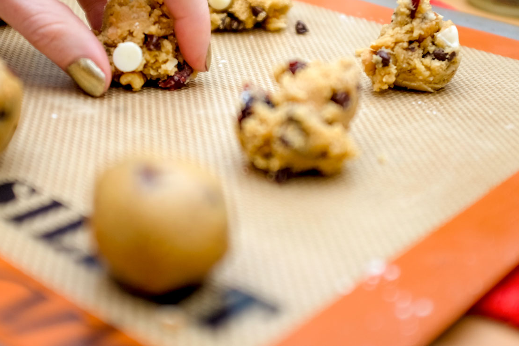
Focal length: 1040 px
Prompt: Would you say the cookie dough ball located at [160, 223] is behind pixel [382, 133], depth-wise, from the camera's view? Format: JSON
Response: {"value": false}

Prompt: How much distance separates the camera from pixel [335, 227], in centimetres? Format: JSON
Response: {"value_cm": 33.9}

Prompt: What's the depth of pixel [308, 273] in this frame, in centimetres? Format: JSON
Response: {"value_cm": 31.7}

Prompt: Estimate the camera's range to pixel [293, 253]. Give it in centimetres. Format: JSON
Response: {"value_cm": 32.5}

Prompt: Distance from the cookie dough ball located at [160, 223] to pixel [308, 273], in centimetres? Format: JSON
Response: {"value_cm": 5.7}

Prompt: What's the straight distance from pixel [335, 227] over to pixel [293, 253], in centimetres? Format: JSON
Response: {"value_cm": 2.2}

